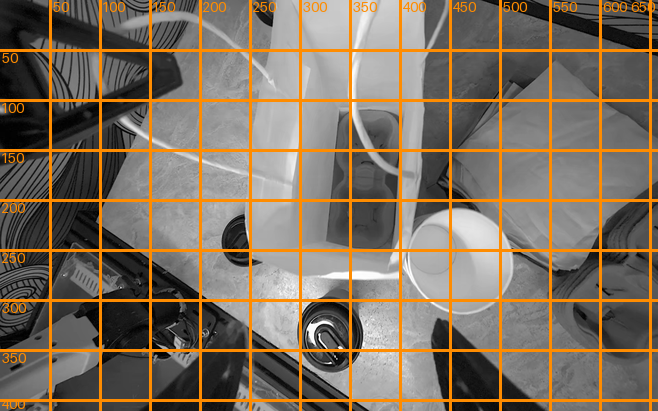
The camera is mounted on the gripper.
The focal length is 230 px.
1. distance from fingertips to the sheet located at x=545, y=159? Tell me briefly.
Close to 0.412 meters.
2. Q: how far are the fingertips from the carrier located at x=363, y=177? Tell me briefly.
About 0.301 meters.
